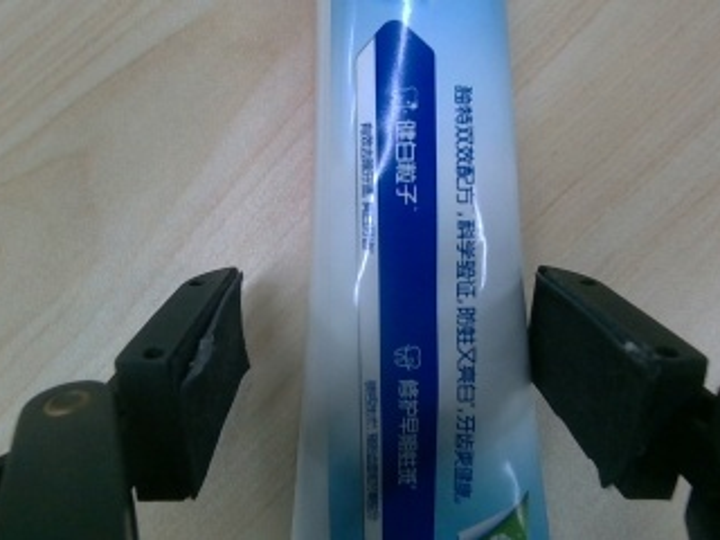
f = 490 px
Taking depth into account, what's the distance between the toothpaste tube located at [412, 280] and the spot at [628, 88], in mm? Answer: roughly 82 mm
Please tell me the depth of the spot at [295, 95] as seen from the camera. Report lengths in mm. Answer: roughly 119 mm
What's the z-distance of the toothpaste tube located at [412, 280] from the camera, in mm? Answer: roughly 93 mm
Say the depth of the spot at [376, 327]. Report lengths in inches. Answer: roughly 3.7 in
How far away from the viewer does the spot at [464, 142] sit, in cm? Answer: roughly 9.2 cm
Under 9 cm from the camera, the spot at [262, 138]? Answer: no
